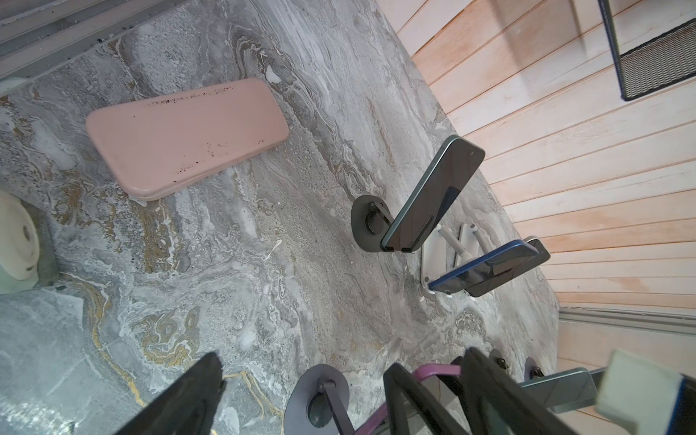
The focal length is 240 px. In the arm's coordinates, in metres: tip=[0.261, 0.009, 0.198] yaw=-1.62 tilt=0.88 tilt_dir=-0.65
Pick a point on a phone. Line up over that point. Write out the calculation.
Phone: pixel (455, 164)
Where the gripper would land: (231, 315)
Offset right in the picture ≈ 0.186 m
Offset up in the picture ≈ 0.148 m
Picture right, in the arm's axes = (cos(yaw), sin(yaw)) = (cos(-1.62), sin(-1.62)) = (-0.049, -0.999)
Picture up, in the arm's axes = (-sin(yaw), cos(yaw)) = (0.999, -0.049)
Move = offset right · picture right + offset up · picture up = 0.186 · (-0.049, -0.999) + 0.148 · (0.999, -0.049) = (0.139, -0.193) m
New position = tip + move = (0.261, 0.009) + (0.139, -0.193) = (0.400, -0.184) m
Distance to move = √(0.139² + (-0.193)²) = 0.238 m
Lined up before the move (within 0.02 m)? 0.238 ≥ 0.02, so no
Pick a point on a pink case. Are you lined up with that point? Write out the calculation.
Pink case: pixel (165, 141)
Where the gripper would land: (231, 315)
Offset right in the picture ≈ -0.073 m
Offset up in the picture ≈ 0.141 m
Picture right, in the arm's axes = (cos(yaw), sin(yaw)) = (cos(-1.62), sin(-1.62)) = (-0.049, -0.999)
Picture up, in the arm's axes = (-sin(yaw), cos(yaw)) = (0.999, -0.049)
Move = offset right · picture right + offset up · picture up = -0.073 · (-0.049, -0.999) + 0.141 · (0.999, -0.049) = (0.144, 0.066) m
New position = tip + move = (0.261, 0.009) + (0.144, 0.066) = (0.405, 0.075) m
Distance to move = √(0.144² + 0.066²) = 0.158 m
Lined up (within 0.02 m)? 0.158 ≥ 0.02, so no
